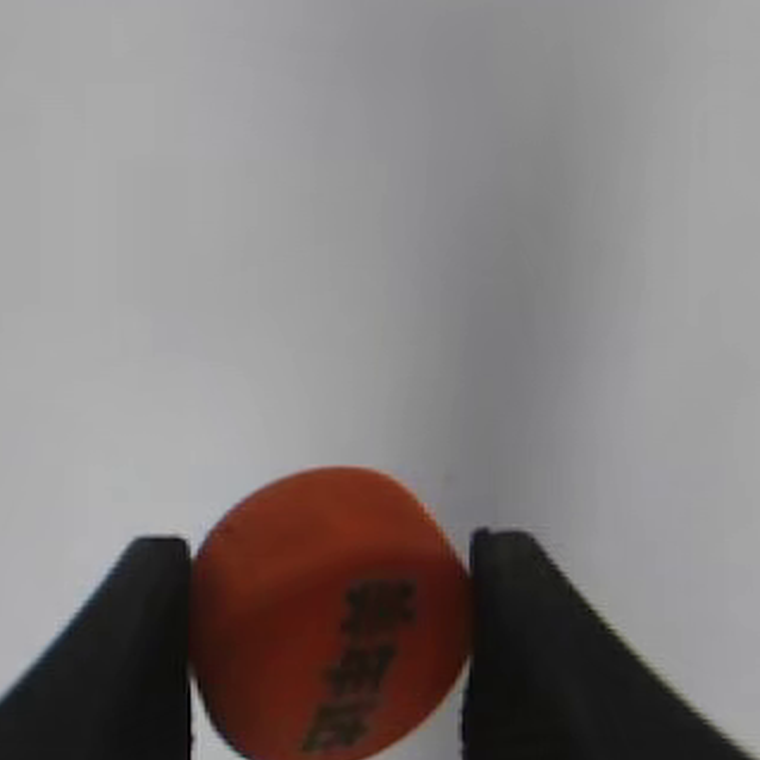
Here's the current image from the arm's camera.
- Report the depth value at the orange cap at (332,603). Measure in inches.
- 4.2 inches.
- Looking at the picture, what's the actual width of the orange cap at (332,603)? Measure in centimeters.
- Around 2.7 centimeters, I'd say.
